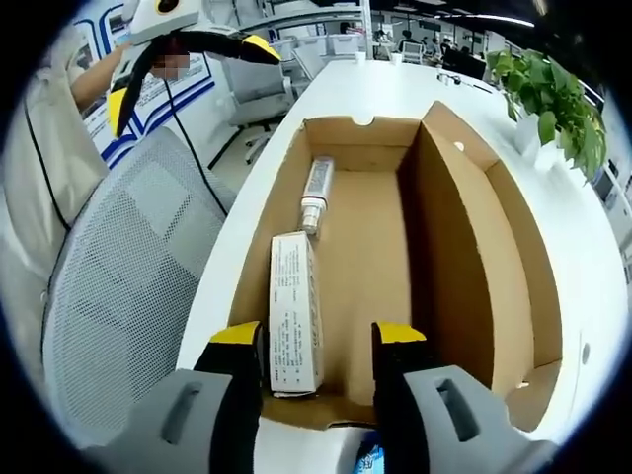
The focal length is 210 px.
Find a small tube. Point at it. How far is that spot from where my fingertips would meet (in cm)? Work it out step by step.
Where the fingertips would meet: at (334, 318), depth ≈ 12.8 cm
Small tube: at (314, 199), depth ≈ 23.2 cm
Ahead = object depth - fingertip depth = 23.2 - 12.8 = 10.4 cm
Right of the fingertips ≈ -1.4 cm
Down from the fingertips ≈ -9.3 cm
Distance = √(ahead² + right² + down²) = √(10.4² + (-1.4)² + (-9.3)²) = 14.0 cm
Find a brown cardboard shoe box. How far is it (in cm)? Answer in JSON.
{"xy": [431, 244], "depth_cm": 18.7}
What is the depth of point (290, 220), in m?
0.208
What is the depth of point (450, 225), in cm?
14.9
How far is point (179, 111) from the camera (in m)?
1.186
